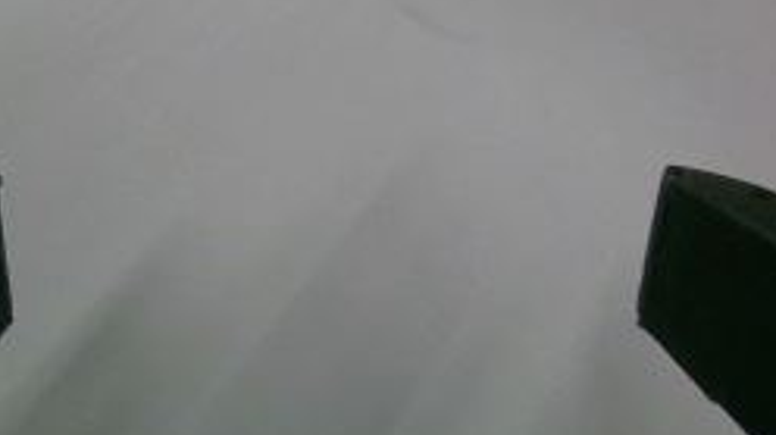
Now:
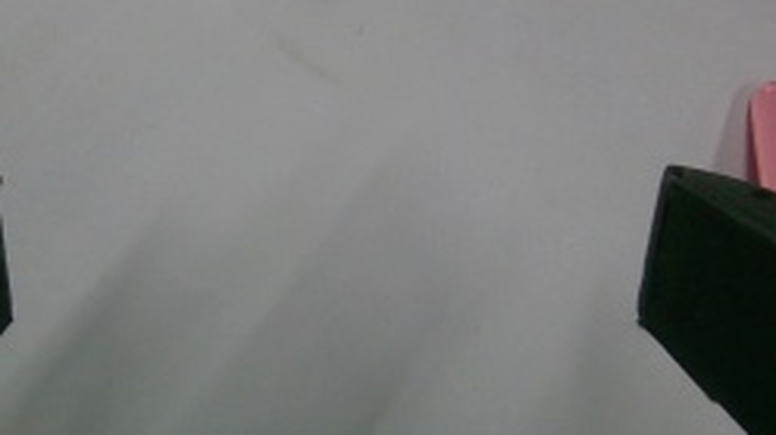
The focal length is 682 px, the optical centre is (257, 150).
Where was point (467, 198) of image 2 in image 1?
[579, 146]
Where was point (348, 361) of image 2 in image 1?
[477, 284]
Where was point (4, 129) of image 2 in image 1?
[152, 72]
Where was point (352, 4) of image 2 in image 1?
out of view
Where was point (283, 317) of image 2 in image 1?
[414, 243]
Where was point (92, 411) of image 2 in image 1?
[245, 317]
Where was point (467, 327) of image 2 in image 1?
[586, 259]
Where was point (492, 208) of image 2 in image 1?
[603, 155]
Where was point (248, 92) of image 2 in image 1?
[370, 46]
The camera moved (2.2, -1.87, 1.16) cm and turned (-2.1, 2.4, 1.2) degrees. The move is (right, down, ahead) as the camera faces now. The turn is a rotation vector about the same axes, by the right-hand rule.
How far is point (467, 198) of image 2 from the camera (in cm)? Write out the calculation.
In image 1: (579, 146)
Lens distortion: small
Without the rotation = (579, 146) rotated by (2.1, -2.4, -1.2) degrees = (545, 115)
Shift in y = 115 − 198 = -83 px
Pixels from centre = 115 − 150 = -35 px
Depth = (focal length × move down − pixels from centre × move ahead) / shift = (682 × (-1.87) − (-35) × 1.16) / (-83) = (-1275.34 − (-40.6)) / (-83) = -1234.74 / (-83) = 14.9 cm
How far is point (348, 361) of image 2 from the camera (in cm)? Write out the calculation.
In image 1: (477, 284)
Lens distortion: small
Without the rotation = (477, 284) rotated by (2.1, -2.4, -1.2) degrees = (447, 252)
Shift in y = 252 − 361 = -109 px
Pixels from centre = 252 − 150 = 102 px
Depth = (focal length × move down − pixels from centre × move ahead) / shift = (682 × (-1.87) − 102 × 1.16) / (-109) = (-1275.34 − 118.32) / (-109) = -1393.66 / (-109) = 12.8 cm
